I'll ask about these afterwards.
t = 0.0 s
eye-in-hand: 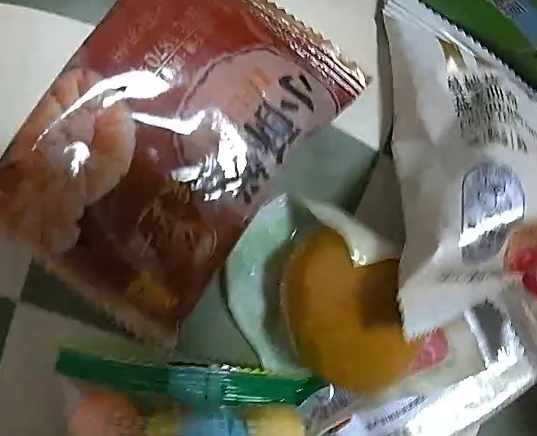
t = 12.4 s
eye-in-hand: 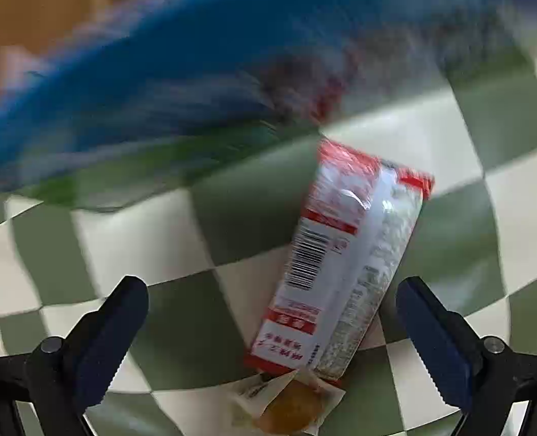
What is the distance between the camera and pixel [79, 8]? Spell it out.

One hundred forty-eight millimetres.

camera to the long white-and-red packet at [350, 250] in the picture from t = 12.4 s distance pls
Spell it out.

One hundred forty-eight millimetres.

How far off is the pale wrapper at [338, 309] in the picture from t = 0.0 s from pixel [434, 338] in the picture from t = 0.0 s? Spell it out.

Thirty-three millimetres.

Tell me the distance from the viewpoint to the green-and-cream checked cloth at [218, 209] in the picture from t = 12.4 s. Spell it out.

One hundred fifty-six millimetres.

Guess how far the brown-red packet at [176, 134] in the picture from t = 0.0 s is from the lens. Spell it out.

One hundred seven millimetres.

